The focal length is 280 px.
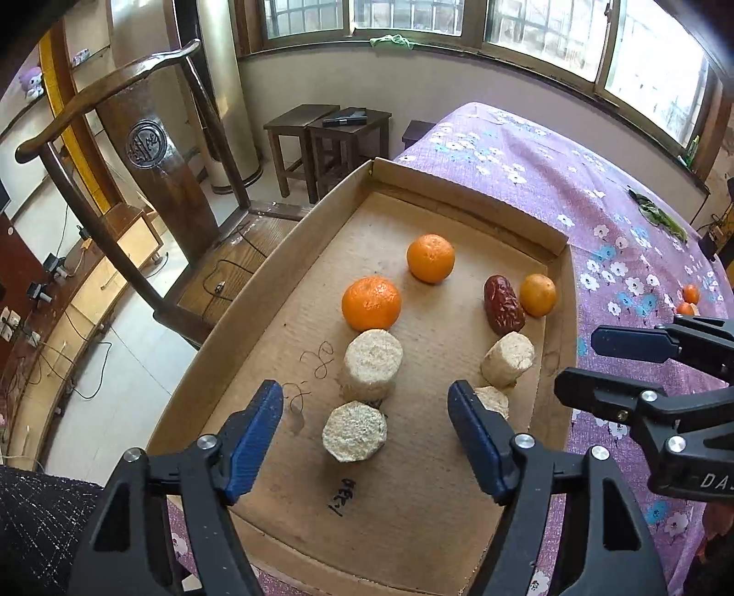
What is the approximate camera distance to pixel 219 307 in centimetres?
51.7

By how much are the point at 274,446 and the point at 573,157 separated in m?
0.686

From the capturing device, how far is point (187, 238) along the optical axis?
0.534 meters

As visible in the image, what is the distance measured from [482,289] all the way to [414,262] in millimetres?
63

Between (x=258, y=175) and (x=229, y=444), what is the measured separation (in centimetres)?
199.0

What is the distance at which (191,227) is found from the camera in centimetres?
53.2

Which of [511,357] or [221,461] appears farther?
[511,357]

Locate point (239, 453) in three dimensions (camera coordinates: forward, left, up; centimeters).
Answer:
(6.9, 3.8, -4.3)

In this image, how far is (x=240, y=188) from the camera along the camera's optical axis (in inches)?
25.91

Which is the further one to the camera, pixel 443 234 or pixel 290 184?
pixel 290 184

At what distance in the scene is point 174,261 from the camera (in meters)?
1.286

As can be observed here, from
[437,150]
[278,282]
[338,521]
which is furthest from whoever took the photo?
[437,150]

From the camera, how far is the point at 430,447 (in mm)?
149

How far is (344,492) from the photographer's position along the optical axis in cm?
13.4

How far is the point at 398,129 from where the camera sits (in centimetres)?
125.7

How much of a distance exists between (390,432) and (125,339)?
1.477 meters

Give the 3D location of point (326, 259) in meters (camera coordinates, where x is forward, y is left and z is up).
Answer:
(0.219, 0.031, 0.039)
